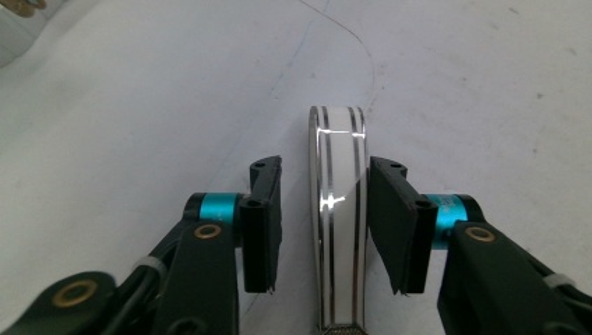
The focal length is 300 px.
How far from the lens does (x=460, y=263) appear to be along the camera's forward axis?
63mm

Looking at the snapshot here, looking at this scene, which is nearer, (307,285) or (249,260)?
(249,260)

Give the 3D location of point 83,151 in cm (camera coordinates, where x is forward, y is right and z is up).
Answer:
(11.1, -7.8, 0.6)

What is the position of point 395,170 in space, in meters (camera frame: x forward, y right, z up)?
(0.086, 0.028, -0.001)

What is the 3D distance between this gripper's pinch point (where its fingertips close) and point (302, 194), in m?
0.008

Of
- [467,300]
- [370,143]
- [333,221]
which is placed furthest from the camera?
[370,143]

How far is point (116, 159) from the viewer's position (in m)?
0.111

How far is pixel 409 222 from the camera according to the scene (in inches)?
2.75

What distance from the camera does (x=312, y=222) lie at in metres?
0.111

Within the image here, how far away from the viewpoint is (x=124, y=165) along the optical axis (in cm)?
11.1

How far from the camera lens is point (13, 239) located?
0.102 metres

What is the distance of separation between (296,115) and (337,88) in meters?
0.021

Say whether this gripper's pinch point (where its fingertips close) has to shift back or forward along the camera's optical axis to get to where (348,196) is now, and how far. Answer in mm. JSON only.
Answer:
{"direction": "back", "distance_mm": 17}

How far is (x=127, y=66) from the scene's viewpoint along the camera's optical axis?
0.120 meters

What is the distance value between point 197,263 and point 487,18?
163 mm

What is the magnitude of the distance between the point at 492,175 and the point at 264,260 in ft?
0.336

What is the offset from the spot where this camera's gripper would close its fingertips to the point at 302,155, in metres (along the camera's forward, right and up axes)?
(0.004, -0.007, 0.012)

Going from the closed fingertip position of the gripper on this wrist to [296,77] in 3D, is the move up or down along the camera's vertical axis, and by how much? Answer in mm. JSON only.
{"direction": "up", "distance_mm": 45}

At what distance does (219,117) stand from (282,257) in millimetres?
58

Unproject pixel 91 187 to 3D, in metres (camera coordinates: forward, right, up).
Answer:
(0.108, -0.073, -0.007)

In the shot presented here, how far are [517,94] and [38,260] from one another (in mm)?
197

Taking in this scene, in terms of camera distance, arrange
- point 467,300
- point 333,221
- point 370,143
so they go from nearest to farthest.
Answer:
1. point 467,300
2. point 333,221
3. point 370,143

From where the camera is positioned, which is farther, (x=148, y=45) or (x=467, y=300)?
(x=148, y=45)

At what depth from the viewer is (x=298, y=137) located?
11.9 centimetres

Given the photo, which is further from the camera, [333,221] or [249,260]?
[333,221]

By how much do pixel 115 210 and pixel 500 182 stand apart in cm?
14.8

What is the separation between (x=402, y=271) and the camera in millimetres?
73
